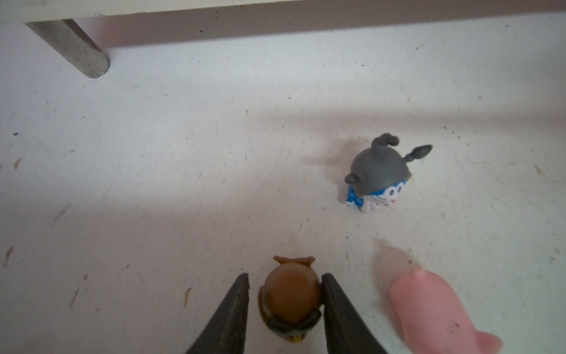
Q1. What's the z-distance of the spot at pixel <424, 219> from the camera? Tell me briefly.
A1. 5.1 inches.

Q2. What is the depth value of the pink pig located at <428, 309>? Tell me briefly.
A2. 3.7 inches, roughly.

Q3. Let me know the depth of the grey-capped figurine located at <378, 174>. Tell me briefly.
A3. Maybe 3.9 inches.

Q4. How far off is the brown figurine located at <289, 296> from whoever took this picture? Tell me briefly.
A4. 3.2 inches or so.

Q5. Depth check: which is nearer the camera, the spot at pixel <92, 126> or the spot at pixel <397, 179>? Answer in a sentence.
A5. That's the spot at pixel <397, 179>.

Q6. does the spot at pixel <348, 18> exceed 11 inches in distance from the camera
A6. No

